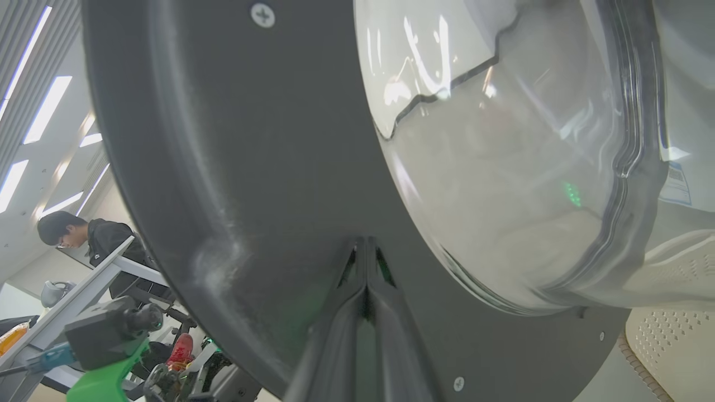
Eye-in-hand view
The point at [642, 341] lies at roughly 34.7 cm from the camera.
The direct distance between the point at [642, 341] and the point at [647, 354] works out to 3.0 cm.
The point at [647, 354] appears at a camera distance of 35.5 cm.
